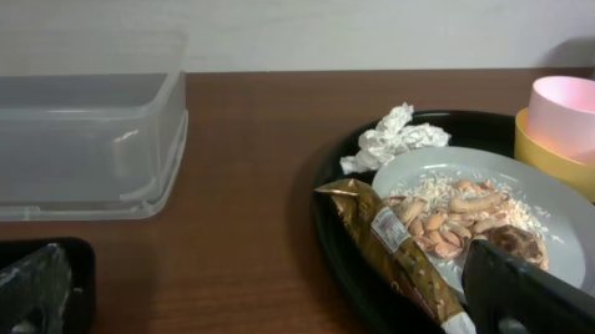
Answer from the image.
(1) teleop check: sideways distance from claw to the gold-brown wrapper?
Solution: 4 inches right.
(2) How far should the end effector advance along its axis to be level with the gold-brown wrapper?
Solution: 5 inches.
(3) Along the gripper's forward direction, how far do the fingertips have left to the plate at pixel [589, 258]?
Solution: 6 inches.
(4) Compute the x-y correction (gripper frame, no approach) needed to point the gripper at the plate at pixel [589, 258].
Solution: 10 inches right / 6 inches down.
